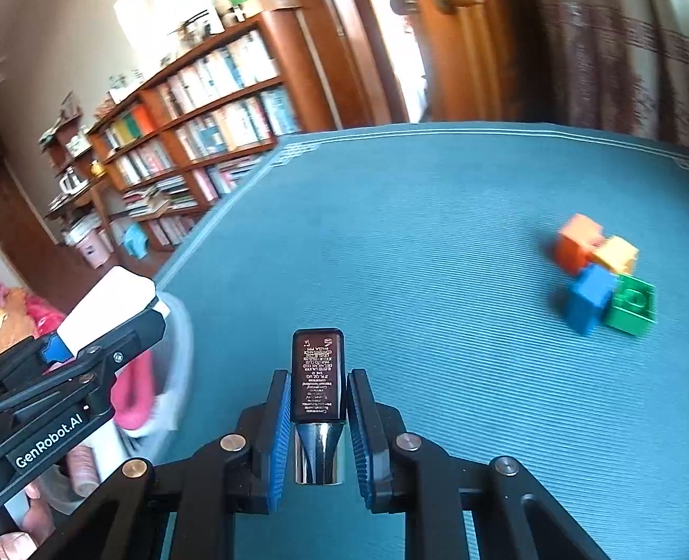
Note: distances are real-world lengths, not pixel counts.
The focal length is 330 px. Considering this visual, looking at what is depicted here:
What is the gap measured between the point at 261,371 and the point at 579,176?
1.194ft

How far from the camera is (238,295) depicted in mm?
285

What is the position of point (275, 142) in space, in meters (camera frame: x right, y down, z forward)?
(-0.267, -0.560, 1.211)

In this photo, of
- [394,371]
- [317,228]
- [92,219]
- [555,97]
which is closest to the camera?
[394,371]

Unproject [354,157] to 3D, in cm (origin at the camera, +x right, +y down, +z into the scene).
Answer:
(1.6, -16.8, 42.4)

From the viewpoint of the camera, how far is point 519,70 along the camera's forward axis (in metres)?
0.597

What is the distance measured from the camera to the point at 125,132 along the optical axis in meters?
1.481

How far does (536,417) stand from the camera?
5.58 inches

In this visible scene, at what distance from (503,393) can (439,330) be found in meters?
0.060

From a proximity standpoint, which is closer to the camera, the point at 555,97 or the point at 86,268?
the point at 555,97

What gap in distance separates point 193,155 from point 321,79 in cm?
75.3

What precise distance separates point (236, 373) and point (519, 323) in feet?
0.652

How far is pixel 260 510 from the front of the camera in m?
0.058

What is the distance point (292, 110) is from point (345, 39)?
1.166ft

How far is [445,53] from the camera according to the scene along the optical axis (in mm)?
428

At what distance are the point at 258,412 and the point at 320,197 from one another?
0.310 meters

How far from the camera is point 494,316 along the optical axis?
19.5 centimetres

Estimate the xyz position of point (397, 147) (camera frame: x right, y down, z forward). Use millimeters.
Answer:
(74, -179, 410)

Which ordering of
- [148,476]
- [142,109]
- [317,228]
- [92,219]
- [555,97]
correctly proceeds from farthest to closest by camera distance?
[92,219], [142,109], [555,97], [317,228], [148,476]

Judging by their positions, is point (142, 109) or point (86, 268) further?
point (86, 268)

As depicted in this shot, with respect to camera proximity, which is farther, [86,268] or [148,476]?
[86,268]

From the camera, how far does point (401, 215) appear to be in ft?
0.980

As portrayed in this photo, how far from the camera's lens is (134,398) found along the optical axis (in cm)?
18.3
